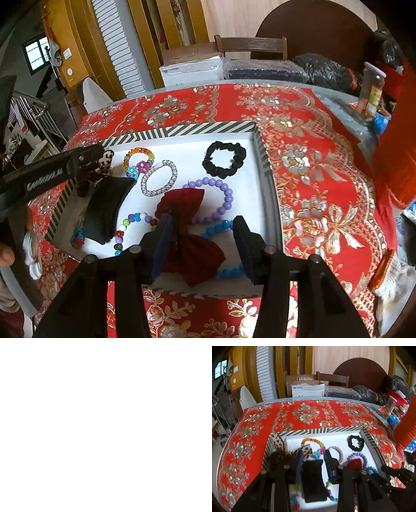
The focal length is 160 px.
Question: how far away is the striped tray near (x=182, y=132) from the camera in this shot
Answer: 25.2 centimetres

Question: What's the distance from my viewpoint to the scrunchie near (x=224, y=163)?
Answer: 22.7 centimetres

Question: Pick the nearer of point (x=235, y=292) and the flat pouch near (x=104, y=208).
Answer: point (x=235, y=292)

Question: Range to point (x=196, y=98)?
Answer: 39.5 centimetres

Question: Depth of the tablecloth near (x=325, y=182) from the viewer?
Answer: 17.7 centimetres

Question: Which one is less deep in the scene, point (x=182, y=307) or the red bow near (x=187, y=229)?
Answer: point (x=182, y=307)

Question: I'm trying to figure out if point (x=191, y=281) or point (x=146, y=220) is closer to the camera. Which?
Answer: point (x=191, y=281)

